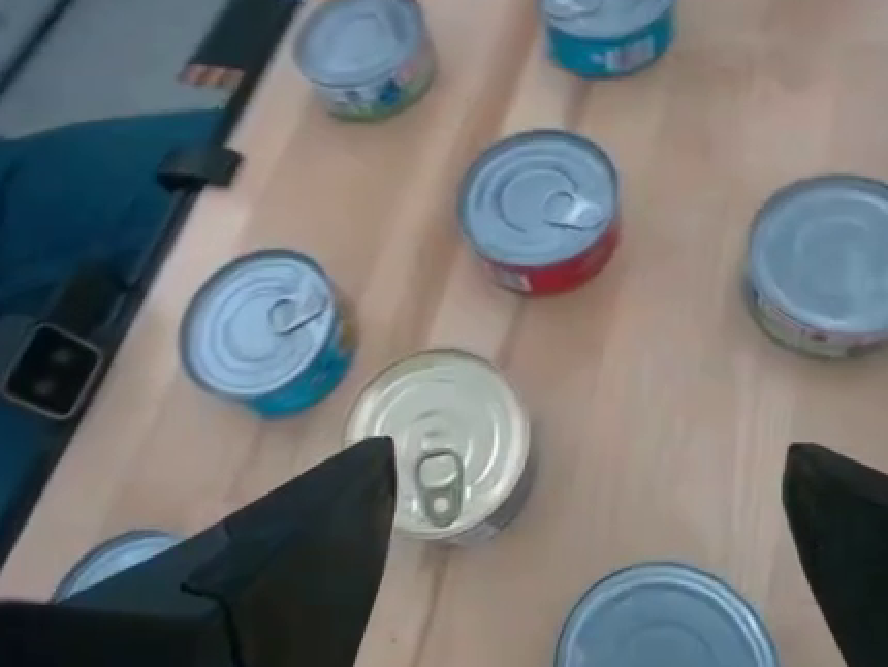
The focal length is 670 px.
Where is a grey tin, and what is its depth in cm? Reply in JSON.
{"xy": [843, 257], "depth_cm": 30.5}
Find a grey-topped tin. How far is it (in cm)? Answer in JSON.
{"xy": [668, 643], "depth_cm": 25.3}
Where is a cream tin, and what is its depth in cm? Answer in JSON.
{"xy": [434, 442], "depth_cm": 29.0}
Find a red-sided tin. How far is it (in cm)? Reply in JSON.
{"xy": [537, 207], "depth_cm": 34.2}
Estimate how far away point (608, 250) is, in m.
0.351
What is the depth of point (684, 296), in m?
0.344
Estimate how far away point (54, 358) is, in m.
0.349
